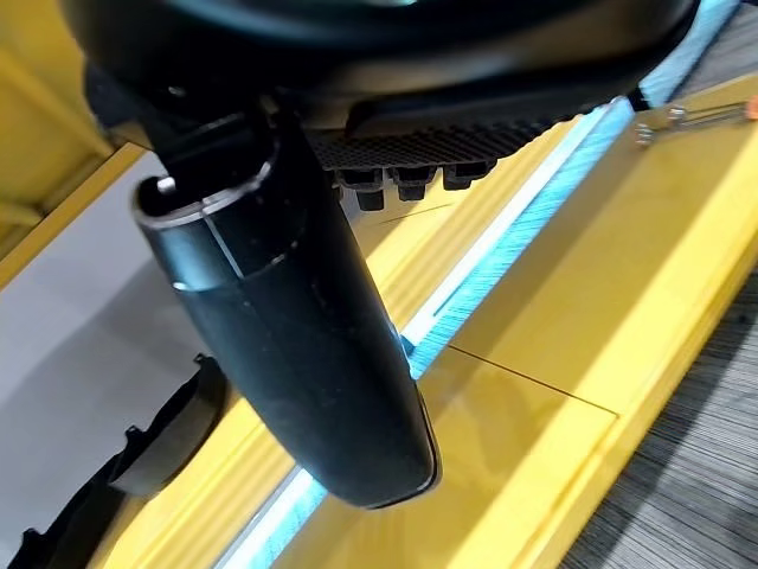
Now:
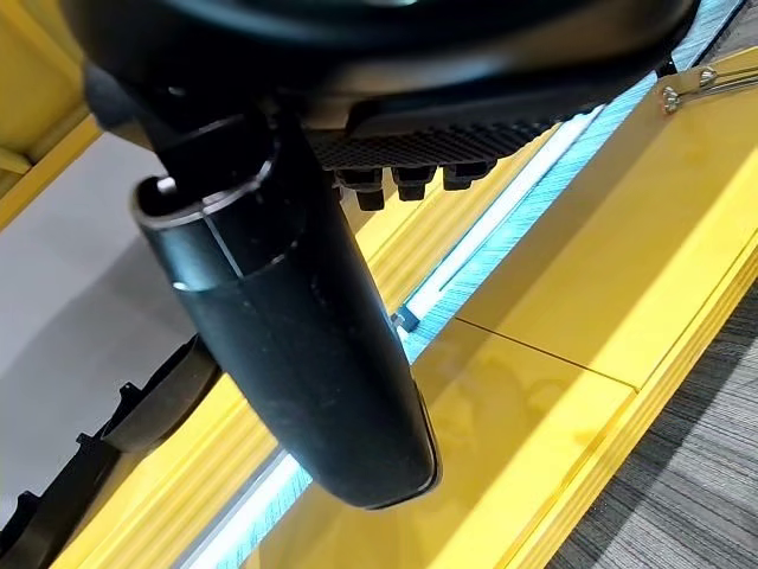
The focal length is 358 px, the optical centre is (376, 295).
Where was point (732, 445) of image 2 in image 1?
[714, 465]
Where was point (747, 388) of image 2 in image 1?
[727, 409]
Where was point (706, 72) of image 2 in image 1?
[676, 110]
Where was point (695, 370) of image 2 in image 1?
[677, 392]
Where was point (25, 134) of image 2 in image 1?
[36, 189]
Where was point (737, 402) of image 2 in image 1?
[717, 423]
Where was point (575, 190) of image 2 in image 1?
[557, 219]
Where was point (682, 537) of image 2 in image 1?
[671, 558]
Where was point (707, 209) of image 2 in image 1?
[677, 241]
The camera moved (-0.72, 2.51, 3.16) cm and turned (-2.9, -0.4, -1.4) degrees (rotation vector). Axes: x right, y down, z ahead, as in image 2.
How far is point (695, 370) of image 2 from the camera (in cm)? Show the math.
Match in image 1: (677, 392)
Lens distortion: small
Corrected for the turn = (677, 392) rotated by (2.9, 0.4, 1.4) degrees = (675, 381)
Shift in x = 675 − 695 = -20 px
Pixels from centre = 675 − 376 = 299 px
Depth = (focal length × move right − pixels from centre × move ahead) / shift = (358 × (-0.72) − 299 × 3.16) / (-20) = (-257.76 − 944.84) / (-20) = -1202.6 / (-20) = 60.1 cm
